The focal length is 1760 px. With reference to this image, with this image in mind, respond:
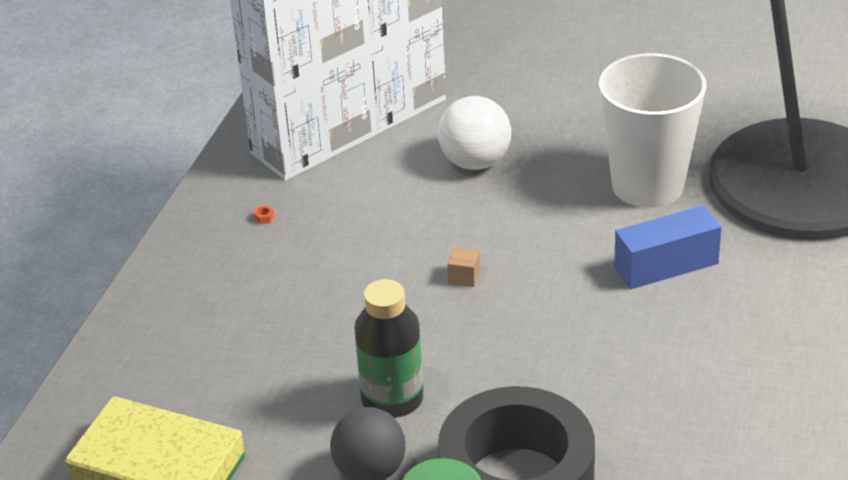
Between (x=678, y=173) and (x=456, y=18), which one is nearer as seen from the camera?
(x=678, y=173)

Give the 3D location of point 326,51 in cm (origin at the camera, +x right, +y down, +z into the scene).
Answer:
(-8.7, -16.8, 157.2)

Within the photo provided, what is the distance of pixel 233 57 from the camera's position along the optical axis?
293.4cm

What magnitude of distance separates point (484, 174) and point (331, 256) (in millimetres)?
174

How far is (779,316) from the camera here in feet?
4.753

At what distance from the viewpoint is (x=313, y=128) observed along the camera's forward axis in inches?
63.33

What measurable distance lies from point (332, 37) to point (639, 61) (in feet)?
0.895

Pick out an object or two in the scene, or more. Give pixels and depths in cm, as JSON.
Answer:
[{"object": "block", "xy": [667, 247], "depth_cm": 146.7}, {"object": "nut", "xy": [264, 214], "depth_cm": 158.1}]

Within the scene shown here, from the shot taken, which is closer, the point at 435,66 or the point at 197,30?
the point at 435,66

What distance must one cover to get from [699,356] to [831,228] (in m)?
0.190

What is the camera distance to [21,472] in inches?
53.20

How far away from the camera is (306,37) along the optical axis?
5.078 feet

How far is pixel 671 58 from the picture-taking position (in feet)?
5.075

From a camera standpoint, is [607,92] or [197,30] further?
[197,30]

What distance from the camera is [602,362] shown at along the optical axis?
4.646ft

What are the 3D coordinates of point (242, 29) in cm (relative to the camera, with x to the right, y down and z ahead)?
(-16.0, -18.5, 155.2)

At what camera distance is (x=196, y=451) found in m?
1.321

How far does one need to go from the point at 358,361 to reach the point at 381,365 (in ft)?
0.086
